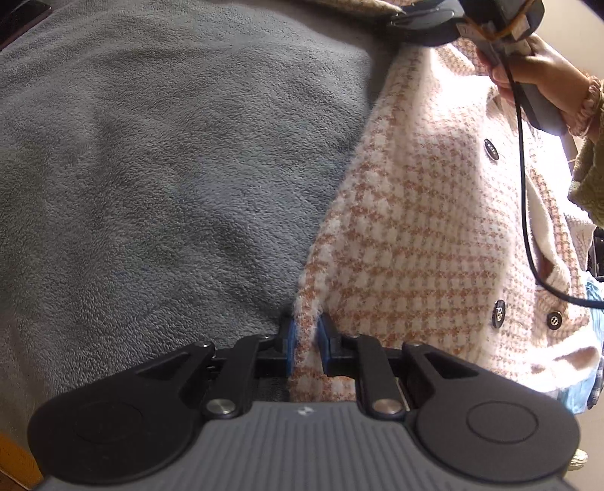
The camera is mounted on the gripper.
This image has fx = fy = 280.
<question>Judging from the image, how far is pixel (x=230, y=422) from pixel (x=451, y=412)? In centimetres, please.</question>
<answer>Approximately 5.1 cm.</answer>
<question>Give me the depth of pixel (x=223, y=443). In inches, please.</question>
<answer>Approximately 1.8 in.</answer>
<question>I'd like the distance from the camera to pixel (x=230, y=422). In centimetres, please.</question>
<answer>Approximately 5.3 cm.</answer>
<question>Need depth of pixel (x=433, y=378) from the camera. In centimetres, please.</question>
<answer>Approximately 6.8 cm.</answer>
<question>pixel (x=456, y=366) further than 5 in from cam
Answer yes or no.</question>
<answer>No.</answer>
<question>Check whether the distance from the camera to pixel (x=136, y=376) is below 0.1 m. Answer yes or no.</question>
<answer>Yes.</answer>
